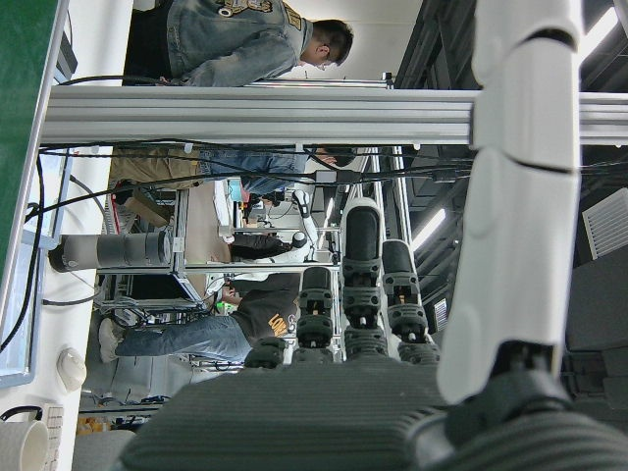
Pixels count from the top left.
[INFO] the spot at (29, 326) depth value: 0.82 m.
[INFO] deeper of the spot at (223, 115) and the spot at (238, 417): The spot at (223, 115).
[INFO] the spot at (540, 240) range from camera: 0.07 m.
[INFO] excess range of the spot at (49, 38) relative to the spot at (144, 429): 0.29 m.
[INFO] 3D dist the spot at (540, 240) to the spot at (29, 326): 0.94 m.
